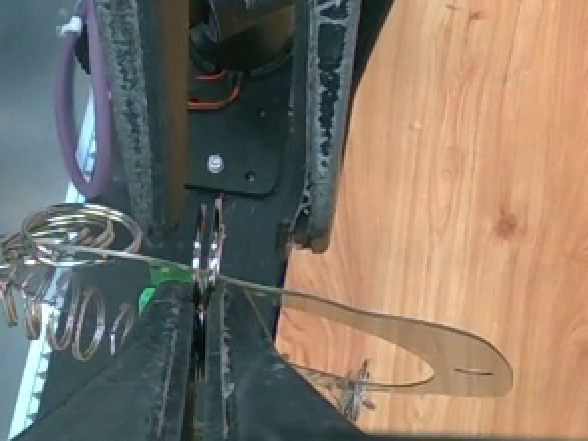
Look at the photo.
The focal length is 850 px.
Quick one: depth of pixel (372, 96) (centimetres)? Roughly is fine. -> approx. 51 centimetres
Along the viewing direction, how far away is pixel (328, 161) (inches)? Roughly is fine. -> approx. 5 inches
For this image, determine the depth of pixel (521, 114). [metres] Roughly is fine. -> approx. 0.50 metres
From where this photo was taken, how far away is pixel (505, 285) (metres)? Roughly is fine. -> approx. 0.47 metres
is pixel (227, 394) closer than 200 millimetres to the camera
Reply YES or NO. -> YES
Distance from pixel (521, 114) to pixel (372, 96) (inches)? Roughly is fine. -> approx. 3 inches
